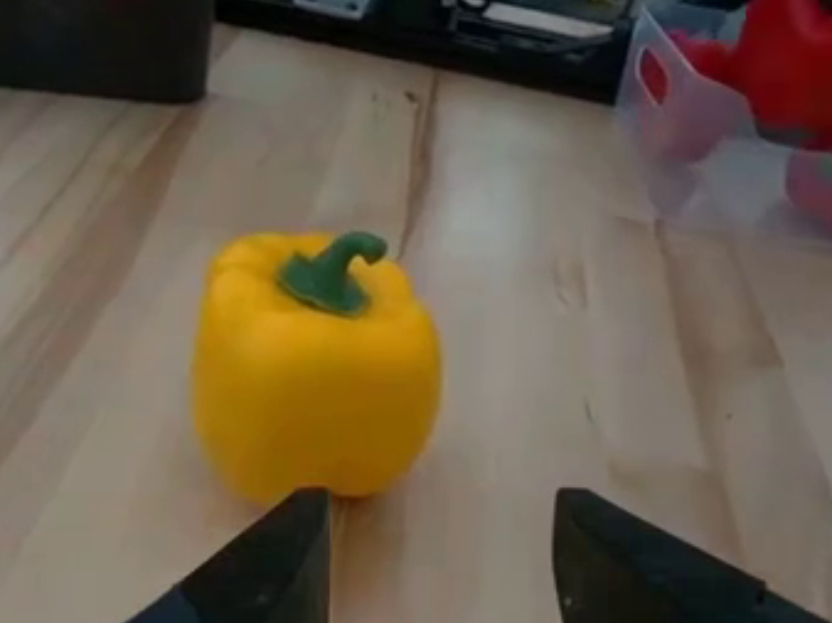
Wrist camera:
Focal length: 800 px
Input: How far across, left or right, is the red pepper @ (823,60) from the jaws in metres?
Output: Right by 0.206 metres.
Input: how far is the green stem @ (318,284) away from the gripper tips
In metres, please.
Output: Roughly 0.128 metres.
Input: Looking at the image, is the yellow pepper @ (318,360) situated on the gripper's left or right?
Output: Left.
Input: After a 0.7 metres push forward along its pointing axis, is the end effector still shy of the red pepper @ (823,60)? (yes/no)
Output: No.
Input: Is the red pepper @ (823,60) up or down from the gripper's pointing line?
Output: Up.
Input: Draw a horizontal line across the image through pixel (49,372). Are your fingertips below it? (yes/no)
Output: Yes.
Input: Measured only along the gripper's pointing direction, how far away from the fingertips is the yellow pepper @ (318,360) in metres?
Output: Roughly 0.103 metres.
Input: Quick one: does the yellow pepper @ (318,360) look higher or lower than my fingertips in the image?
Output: Higher.
